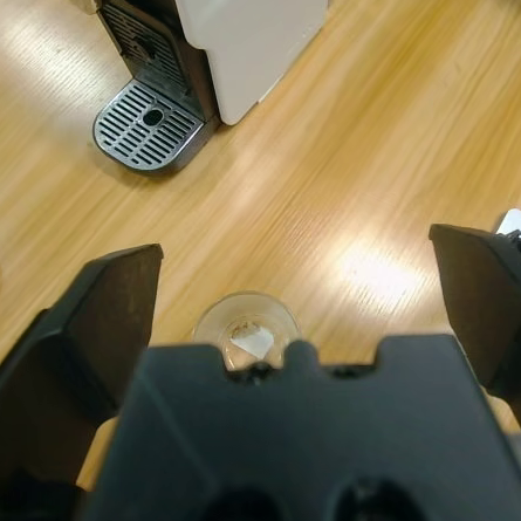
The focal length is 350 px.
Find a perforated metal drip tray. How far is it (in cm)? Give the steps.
Location: (149, 134)
Opposite edges: (104, 110), (194, 154)
Span in the image = √((194 − 104)² + (154 − 110)²) = 100 px
Actual span ≈ 8.9 cm
Distance from the camera = focal length × actual span ÷ span in the image = 350 × 8.9 ÷ 100 = 31.1 cm
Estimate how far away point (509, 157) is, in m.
0.36
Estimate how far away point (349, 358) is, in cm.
30.5
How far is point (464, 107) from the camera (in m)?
0.38
